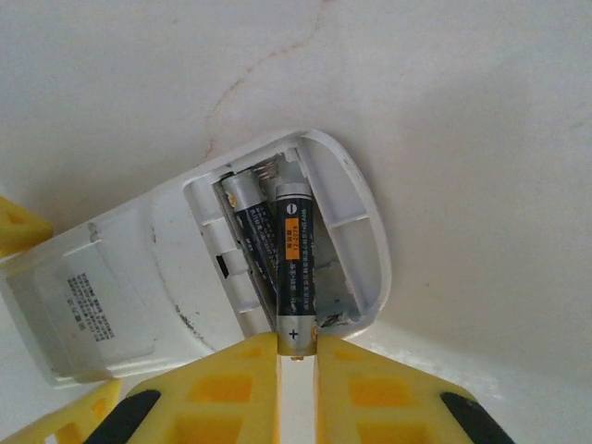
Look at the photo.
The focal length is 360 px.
Q1. What's the span of the battery located at (297, 312) along its longest direction? (in cm) Leave out the unit.
A1. 4

Q2. How far does the battery located at (297, 312) lie from the point of view of this shot? (in cm) Leave out the unit.
A2. 9

